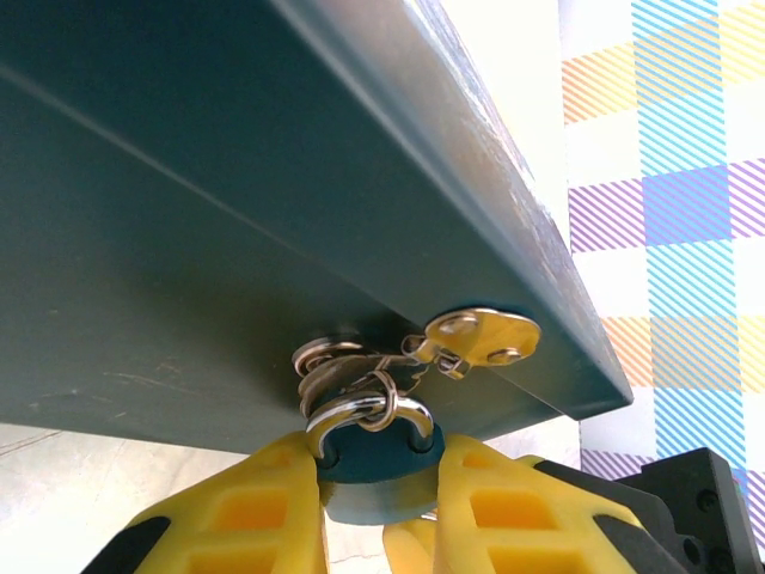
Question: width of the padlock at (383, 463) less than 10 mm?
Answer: No

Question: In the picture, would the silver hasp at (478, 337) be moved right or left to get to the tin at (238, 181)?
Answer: left

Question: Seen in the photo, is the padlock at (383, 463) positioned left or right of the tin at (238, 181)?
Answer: right

